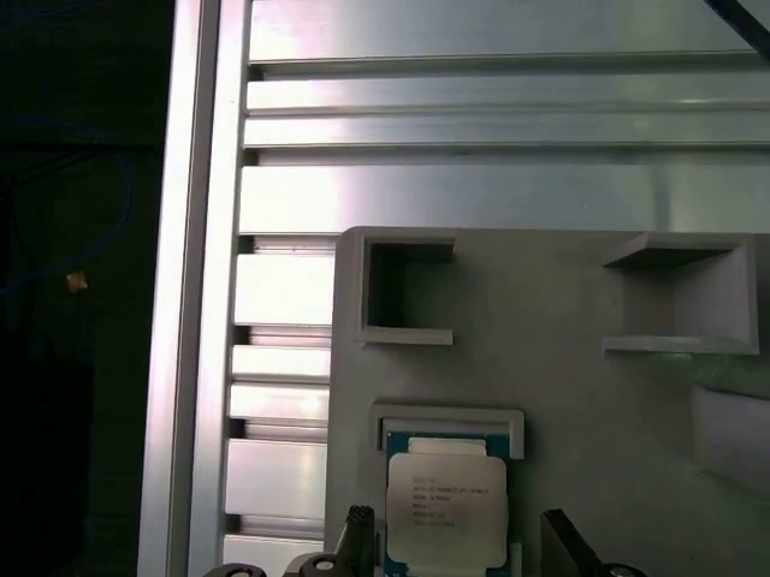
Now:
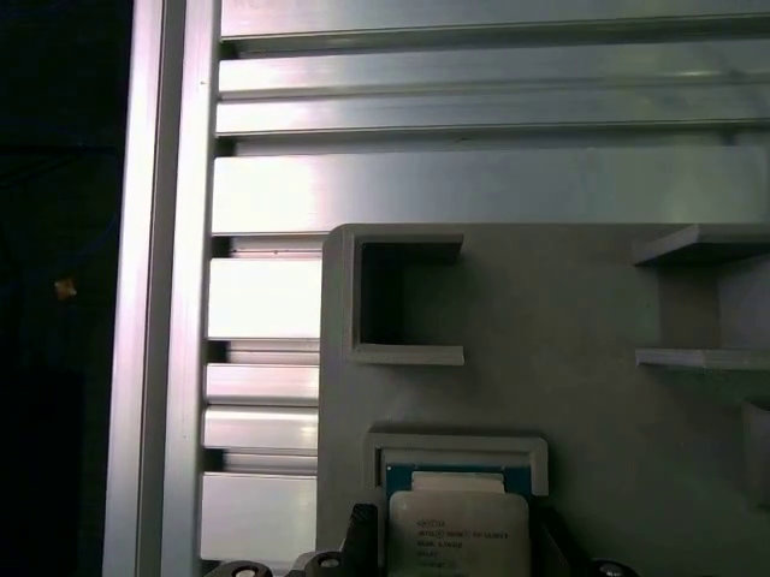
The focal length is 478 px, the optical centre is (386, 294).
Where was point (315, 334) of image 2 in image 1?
[328, 321]
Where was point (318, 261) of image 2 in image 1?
[331, 258]
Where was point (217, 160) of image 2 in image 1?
[244, 169]
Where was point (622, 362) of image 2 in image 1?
[591, 349]
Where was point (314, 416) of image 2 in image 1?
[326, 392]
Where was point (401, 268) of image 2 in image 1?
[403, 265]
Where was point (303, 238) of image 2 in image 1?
[319, 238]
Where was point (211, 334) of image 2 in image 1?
[237, 320]
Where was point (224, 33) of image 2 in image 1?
[252, 57]
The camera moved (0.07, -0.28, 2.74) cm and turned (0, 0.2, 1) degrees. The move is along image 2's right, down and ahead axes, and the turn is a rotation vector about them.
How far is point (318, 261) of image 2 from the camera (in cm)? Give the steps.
Same point in image 1: (331, 258)
Lens distortion: small
With the camera's turn undone = (331, 258) rotated by (0, -0.2, -1) degrees = (329, 259)
Shift in x = 329 - 318 = 11 px
Pixels from centre = 329 - 386 = -57 px
Depth = (focal length · move right - pixels from centre · move ahead) / shift = (478 · 0.07 - (-57) · 2.74) / 11 = (33.46 - (-156.18)) / 11 = 189.64 / 11 = 17.2 cm
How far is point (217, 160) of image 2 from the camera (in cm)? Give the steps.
Same point in image 1: (244, 169)
Lens distortion: small
With the camera's turn undone = (244, 169) rotated by (0, -0.2, -1) degrees = (240, 171)
Shift in x = 240 - 217 = 23 px
Pixels from centre = 240 - 386 = -146 px
Depth = (focal length · move right - pixels from centre · move ahead) / shift = (478 · 0.07 - (-146) · 2.74) / 23 = (33.46 - (-400.04)) / 23 = 433.5 / 23 = 18.8 cm
